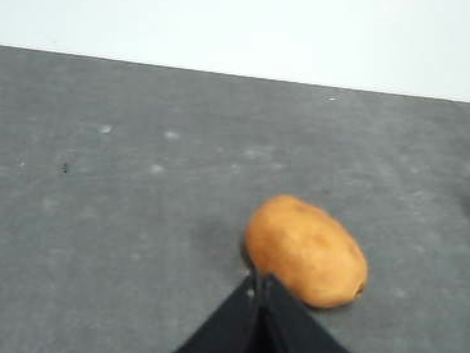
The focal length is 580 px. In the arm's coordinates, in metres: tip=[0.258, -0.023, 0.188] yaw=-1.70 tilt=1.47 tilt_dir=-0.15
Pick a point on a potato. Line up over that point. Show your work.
Potato: pixel (305, 250)
Where the gripper would land: below the picture
Error right in the picture ≈ 0.055 m
Error up in the picture ≈ 0.209 m
Picture right, in the arm's axes = (cos(yaw), sin(yaw)) = (cos(-1.70), sin(-1.70)) = (-0.129, -0.992)
Picture up, in the arm's axes = (-sin(yaw), cos(yaw)) = (0.992, -0.129)
Move = error right · picture right + error up · picture up = 0.055 · (-0.129, -0.992) + 0.209 · (0.992, -0.129) = (0.200, -0.082) m
Goal = tip + move = (0.258, -0.023) + (0.200, -0.082) = (0.458, -0.105) m
Distance to move = √(0.200² + (-0.082)²) = 0.216 m
Already lined up (within 0.02 m)? 0.216 ≥ 0.02, so no
